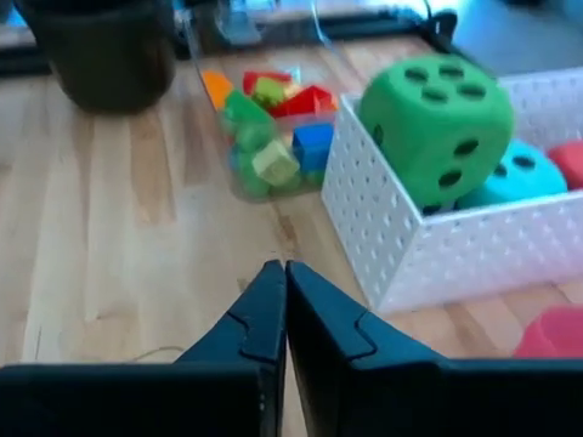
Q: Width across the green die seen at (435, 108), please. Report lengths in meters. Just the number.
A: 0.084
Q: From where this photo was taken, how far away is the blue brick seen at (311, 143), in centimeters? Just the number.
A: 38.1
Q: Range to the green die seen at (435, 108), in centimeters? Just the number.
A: 24.3
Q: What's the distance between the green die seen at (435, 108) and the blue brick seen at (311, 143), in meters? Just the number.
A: 0.149
